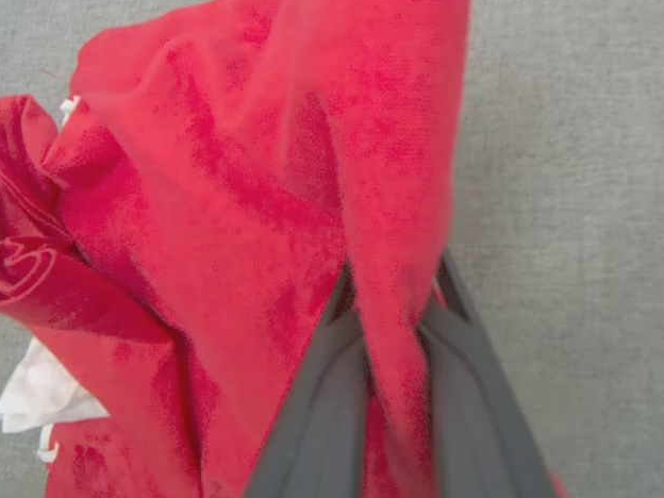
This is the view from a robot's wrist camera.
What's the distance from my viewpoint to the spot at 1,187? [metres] 0.179 metres from the camera.
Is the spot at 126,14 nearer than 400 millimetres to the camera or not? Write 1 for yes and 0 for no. 1
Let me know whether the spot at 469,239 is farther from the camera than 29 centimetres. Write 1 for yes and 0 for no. 0
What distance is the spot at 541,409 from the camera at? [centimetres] Roughly 17.3 centimetres.
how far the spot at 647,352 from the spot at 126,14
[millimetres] It comes to 254 millimetres.
